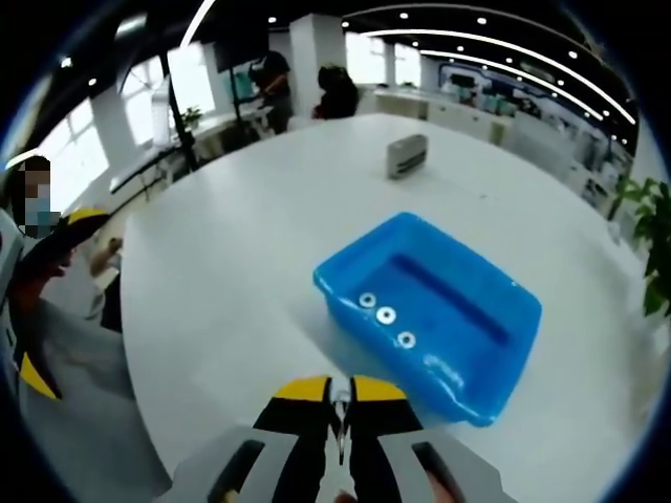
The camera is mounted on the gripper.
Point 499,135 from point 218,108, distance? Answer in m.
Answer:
roughly 3.988 m
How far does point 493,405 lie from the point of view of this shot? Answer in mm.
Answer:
roughly 96 mm
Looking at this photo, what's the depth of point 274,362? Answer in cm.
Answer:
roughly 17.5 cm
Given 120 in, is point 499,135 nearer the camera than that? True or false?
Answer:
true
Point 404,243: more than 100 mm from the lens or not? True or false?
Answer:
true
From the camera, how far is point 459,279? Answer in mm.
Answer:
roughly 192 mm
